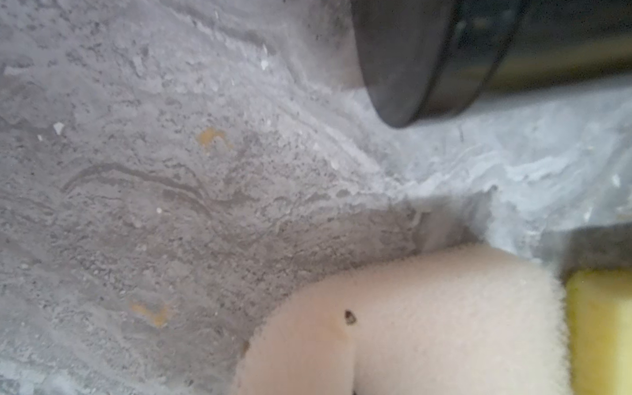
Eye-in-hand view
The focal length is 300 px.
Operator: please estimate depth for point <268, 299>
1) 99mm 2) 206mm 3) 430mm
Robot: 1) 99mm
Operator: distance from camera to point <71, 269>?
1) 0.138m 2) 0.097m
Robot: 2) 0.097m
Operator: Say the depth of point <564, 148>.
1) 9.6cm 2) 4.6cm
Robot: 1) 9.6cm
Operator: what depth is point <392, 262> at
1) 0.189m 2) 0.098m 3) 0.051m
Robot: 2) 0.098m
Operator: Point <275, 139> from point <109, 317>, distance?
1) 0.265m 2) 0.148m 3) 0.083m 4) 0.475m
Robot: 3) 0.083m
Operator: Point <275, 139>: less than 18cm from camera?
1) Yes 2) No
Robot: 1) Yes
